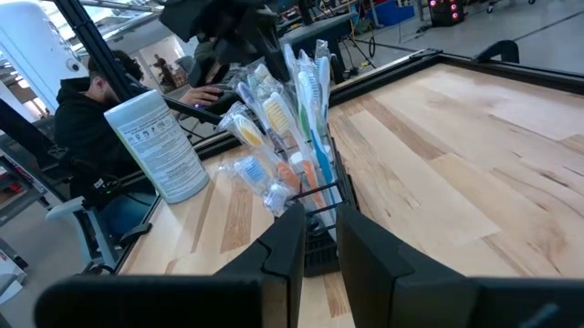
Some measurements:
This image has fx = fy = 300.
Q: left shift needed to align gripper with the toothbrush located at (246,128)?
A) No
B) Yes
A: B
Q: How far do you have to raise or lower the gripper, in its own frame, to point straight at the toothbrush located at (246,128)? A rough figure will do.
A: up: 3 mm
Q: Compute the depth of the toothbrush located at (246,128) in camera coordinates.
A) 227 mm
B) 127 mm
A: A
